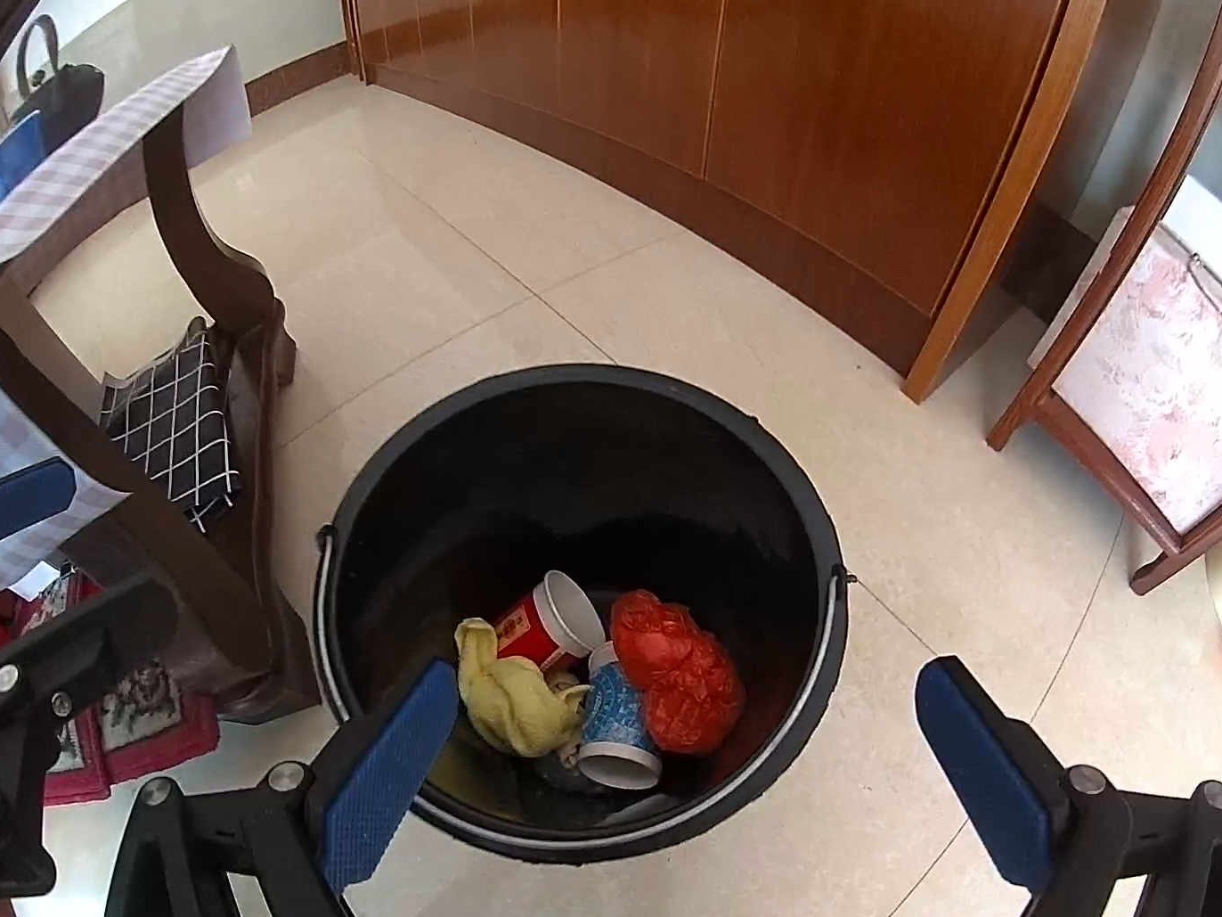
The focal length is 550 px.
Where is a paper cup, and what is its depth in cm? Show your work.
Pixel: (553, 624)
Endpoints: (519, 601), (573, 658)
Apparent size = √((573 - 519)² + (658 - 601)²) = 79 px
True size ≈ 5.5 cm
Depth = focal length · true size / apparent size = 550 · 5.5 / 79 = 38.3 cm
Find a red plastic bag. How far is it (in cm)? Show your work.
Pixel: (677, 664)
Endpoints: (636, 686), (724, 650)
Apparent size = √((724 - 636)² + (686 - 650)²) = 95 px
True size ≈ 5.6 cm
Depth = focal length · true size / apparent size = 550 · 5.6 / 95 = 32.4 cm
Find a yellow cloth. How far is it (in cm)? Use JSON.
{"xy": [513, 708], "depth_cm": 32.0}
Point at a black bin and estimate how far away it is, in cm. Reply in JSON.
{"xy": [623, 478], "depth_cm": 34.5}
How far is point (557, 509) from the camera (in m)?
0.363
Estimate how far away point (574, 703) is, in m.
0.340
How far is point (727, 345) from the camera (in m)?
0.651
